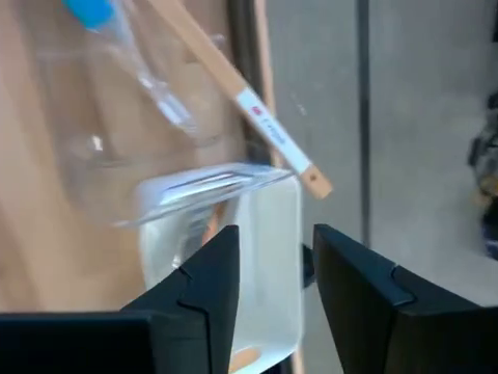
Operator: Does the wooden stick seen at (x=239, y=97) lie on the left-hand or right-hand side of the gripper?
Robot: Left.
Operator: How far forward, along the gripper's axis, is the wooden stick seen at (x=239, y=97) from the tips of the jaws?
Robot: 15 centimetres.
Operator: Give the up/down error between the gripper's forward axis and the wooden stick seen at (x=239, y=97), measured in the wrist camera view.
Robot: Up by 3 centimetres.
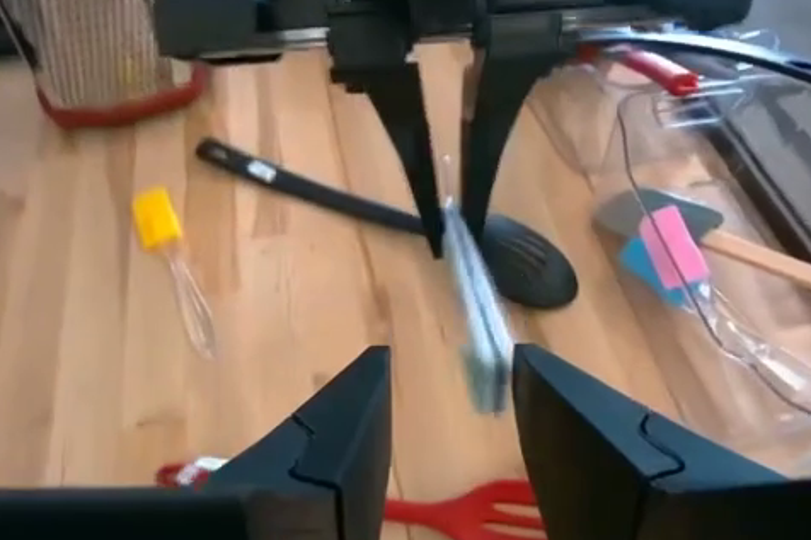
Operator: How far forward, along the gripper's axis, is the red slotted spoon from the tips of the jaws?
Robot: 17 centimetres.
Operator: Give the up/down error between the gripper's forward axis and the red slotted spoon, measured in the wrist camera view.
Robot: Down by 20 centimetres.
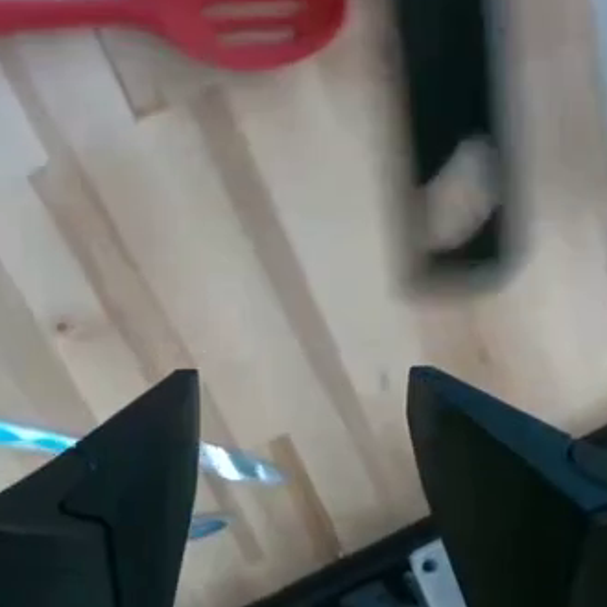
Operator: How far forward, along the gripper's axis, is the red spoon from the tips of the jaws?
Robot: 20 centimetres.
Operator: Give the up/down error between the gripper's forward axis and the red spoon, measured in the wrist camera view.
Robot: Up by 8 centimetres.
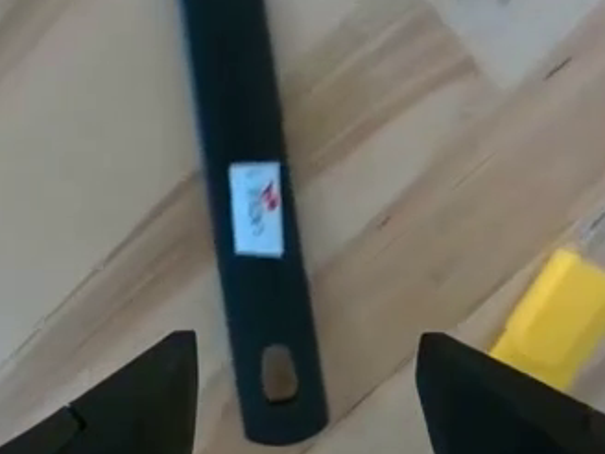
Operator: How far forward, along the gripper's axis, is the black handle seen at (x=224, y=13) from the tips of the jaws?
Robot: 5 centimetres.
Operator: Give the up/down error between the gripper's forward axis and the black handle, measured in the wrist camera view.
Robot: Up by 6 centimetres.
